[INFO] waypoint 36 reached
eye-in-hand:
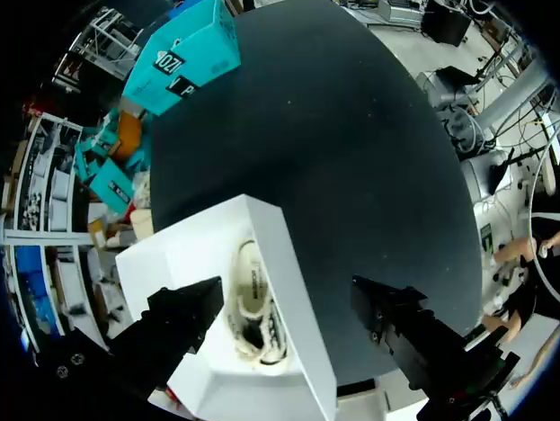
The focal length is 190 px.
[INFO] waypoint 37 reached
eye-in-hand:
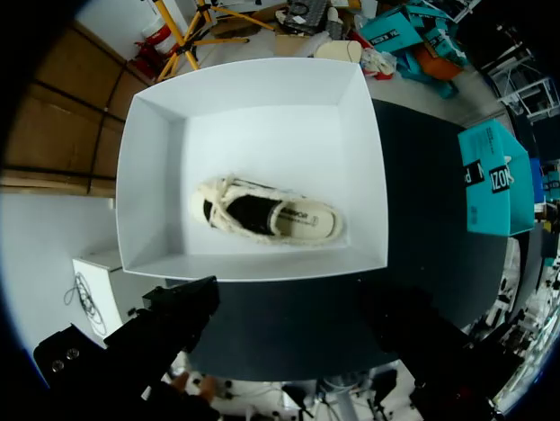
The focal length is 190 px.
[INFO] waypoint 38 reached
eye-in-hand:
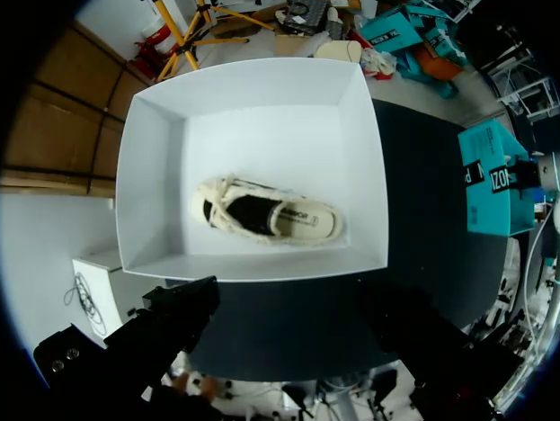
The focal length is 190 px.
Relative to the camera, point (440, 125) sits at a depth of thirty-four centimetres.
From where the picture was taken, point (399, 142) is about thirty-four centimetres away.
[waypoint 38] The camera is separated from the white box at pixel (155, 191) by thirty-one centimetres.
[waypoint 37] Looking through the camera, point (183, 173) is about thirty-five centimetres away.
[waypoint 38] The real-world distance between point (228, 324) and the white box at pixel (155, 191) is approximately thirty-one centimetres.
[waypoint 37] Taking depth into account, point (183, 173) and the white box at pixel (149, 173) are seven centimetres apart.
